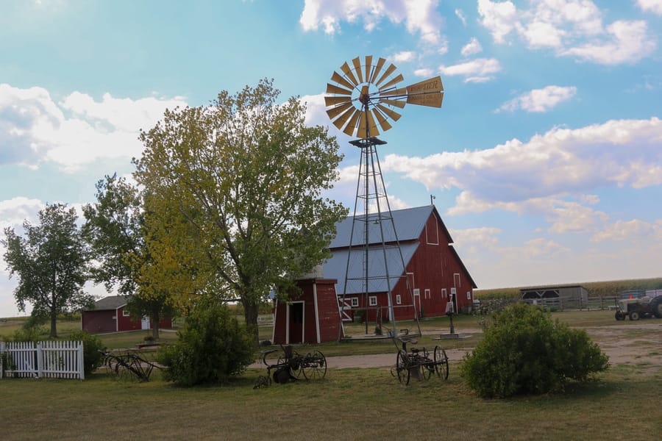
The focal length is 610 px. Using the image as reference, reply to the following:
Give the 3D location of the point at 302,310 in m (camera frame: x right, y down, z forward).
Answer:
(-1.60, 5.08, 34.19)

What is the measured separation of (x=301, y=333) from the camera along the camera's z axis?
3412 centimetres

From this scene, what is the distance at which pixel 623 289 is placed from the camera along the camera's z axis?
75438 millimetres

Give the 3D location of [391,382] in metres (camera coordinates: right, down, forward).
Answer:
(1.56, 4.18, 15.62)

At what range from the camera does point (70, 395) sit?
54.2ft

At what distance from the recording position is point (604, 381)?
13641mm

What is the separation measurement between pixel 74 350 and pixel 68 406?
20.6ft

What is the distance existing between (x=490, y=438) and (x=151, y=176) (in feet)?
83.9

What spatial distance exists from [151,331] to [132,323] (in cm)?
554

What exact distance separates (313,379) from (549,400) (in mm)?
7380

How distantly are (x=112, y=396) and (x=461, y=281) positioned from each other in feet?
164

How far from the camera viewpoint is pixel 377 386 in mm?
15117

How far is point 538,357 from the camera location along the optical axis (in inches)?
499

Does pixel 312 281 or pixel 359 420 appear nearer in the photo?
pixel 359 420

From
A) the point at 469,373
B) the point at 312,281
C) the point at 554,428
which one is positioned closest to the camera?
the point at 554,428

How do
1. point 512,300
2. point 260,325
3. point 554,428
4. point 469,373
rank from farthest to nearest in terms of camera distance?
point 260,325 → point 512,300 → point 469,373 → point 554,428

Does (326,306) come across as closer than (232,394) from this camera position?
No

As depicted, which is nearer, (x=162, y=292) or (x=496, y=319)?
(x=496, y=319)

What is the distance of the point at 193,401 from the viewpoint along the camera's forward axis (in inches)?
573

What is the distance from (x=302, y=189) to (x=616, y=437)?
81.5ft

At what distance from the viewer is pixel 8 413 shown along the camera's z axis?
13781 millimetres

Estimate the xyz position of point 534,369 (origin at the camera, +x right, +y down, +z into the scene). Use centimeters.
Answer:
(418, 306, 1246)

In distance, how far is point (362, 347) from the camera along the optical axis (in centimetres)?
2981
